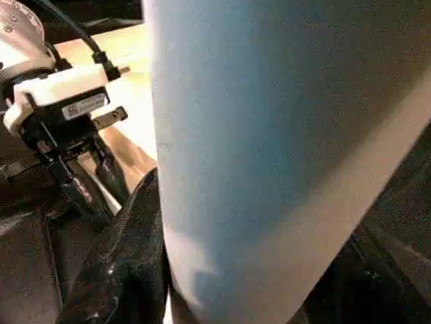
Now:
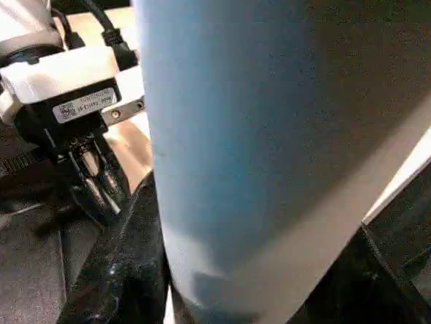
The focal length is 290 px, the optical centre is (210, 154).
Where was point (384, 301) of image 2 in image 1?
on the gripper
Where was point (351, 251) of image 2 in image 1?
on the gripper
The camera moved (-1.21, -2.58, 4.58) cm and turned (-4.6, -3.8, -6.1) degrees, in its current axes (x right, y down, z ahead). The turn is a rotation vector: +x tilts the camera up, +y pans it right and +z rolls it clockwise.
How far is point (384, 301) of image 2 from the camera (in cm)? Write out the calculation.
In image 1: it moves with the camera, so can't triangulate
Depth by eye ≈ 6.1 cm
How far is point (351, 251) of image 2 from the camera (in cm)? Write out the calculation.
In image 1: it moves with the camera, so can't triangulate
Depth by eye ≈ 6.9 cm
